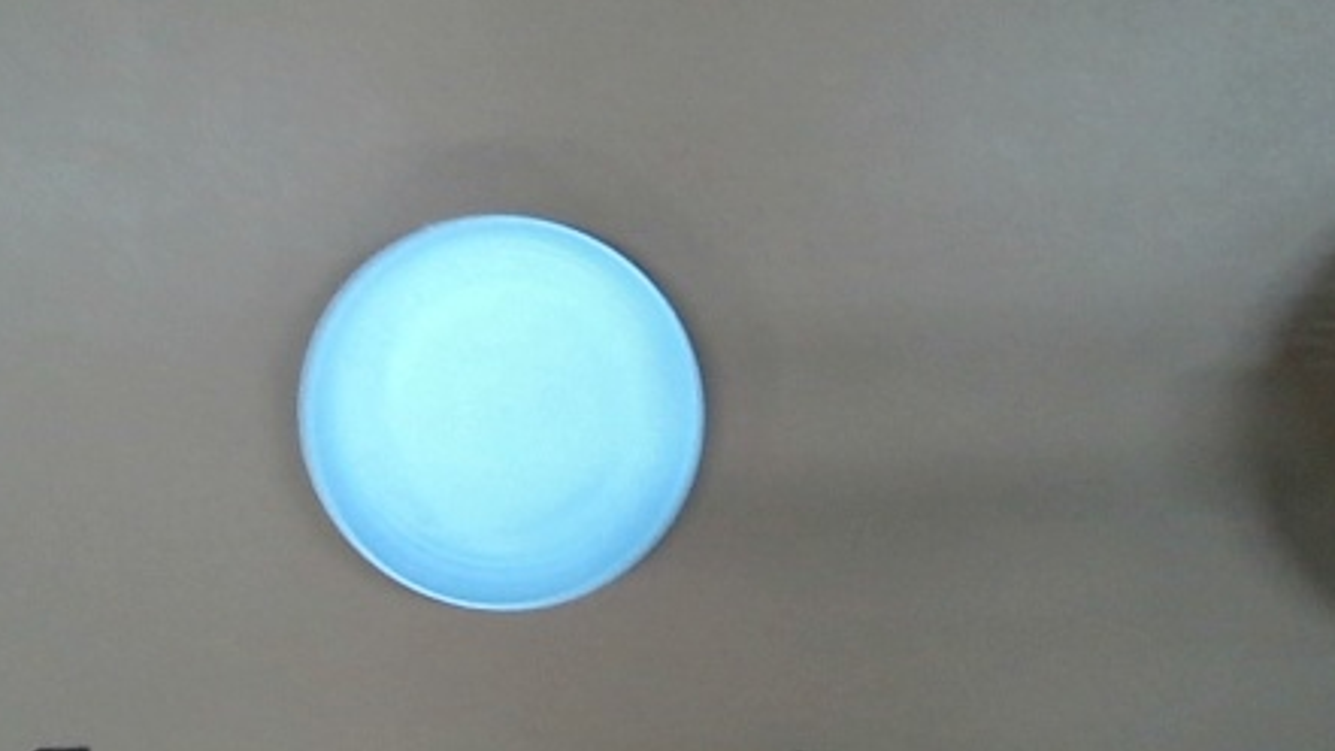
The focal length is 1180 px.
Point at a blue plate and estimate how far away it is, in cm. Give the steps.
Pixel: (501, 413)
Endpoints: (301, 413), (703, 413)
Apparent span = 703 - 301 = 402 px
Actual span: about 20.3 cm
Distance = focal length * actual span / apparent span = 1180 * 20.3 / 402 = 59.6 cm
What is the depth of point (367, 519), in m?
0.606
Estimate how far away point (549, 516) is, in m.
0.613
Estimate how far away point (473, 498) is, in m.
0.612
